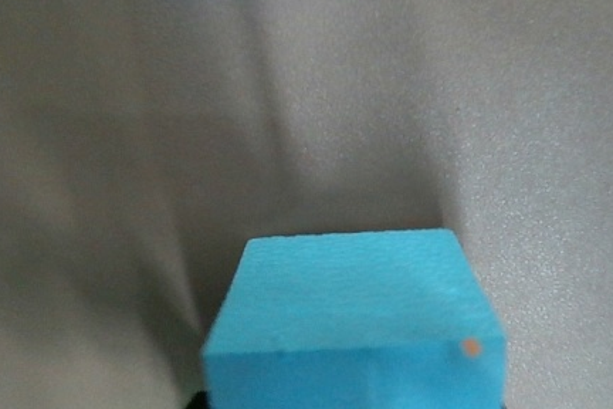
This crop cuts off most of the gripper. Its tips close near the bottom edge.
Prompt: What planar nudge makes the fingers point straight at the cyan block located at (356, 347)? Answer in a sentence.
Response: The planar move that aligns the end effector with the cyan block located at (356, 347) is 0.5 centimeters to the right and 3.7 centimeters up.

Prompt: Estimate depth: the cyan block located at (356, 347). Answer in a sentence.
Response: From the viewpoint of this photo, the cyan block located at (356, 347) is 11.2 centimeters away.

